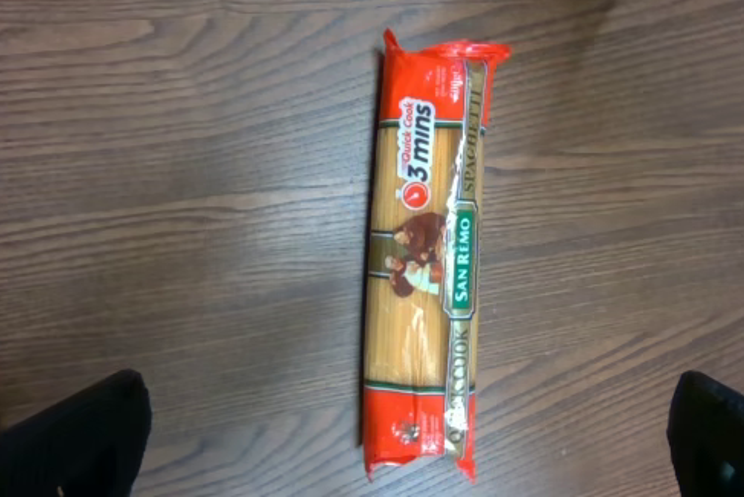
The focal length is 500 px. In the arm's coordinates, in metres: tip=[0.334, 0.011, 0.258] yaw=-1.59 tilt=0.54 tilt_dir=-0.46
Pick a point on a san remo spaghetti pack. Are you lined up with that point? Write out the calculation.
San remo spaghetti pack: pixel (426, 253)
Where the gripper would land: (306, 278)
Error right in the picture ≈ 0.077 m
Error up in the picture ≈ 0.019 m
Picture right, in the arm's axes = (cos(yaw), sin(yaw)) = (cos(-1.59), sin(-1.59)) = (-0.019, -1.000)
Picture up, in the arm's axes = (-sin(yaw), cos(yaw)) = (1.000, -0.019)
Move = error right × picture right + error up × picture up = 0.077 × (-0.019, -1.000) + 0.019 × (1.000, -0.019) = (0.018, -0.077) m
Target = tip + move = (0.334, 0.011) + (0.018, -0.077) = (0.352, -0.066) m
Distance to move = √(0.018² + (-0.077)²) = 0.079 m
Lined up (within 0.02 m)? 0.079 ≥ 0.02, so no
